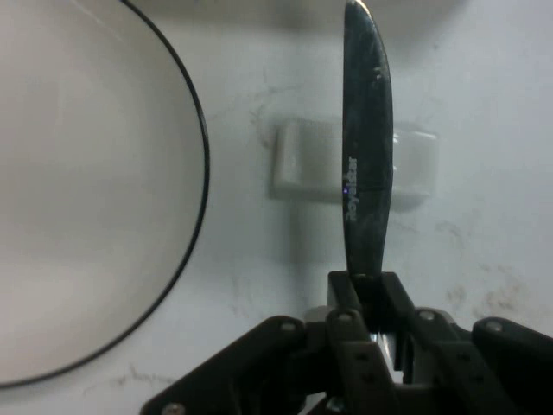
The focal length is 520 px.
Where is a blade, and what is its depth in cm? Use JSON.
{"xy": [367, 134], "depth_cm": 17.5}
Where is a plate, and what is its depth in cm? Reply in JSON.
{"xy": [104, 159], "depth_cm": 23.8}
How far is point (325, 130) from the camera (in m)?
0.237
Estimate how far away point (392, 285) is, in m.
0.166
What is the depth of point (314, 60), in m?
0.250
